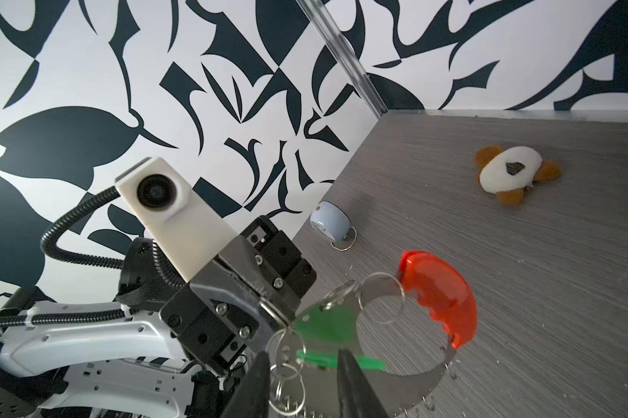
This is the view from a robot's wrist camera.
Suppose the robot spins its wrist half a turn around the camera's viewing axis. Would the brown-and-white plush at 512,174 then appear left or right of the keys at 340,360?
Left.

To widen the gap between the brown-and-white plush at 512,174 and the keys at 340,360, which way in the picture should the brown-and-white plush at 512,174 be slid, left or right?
Right.

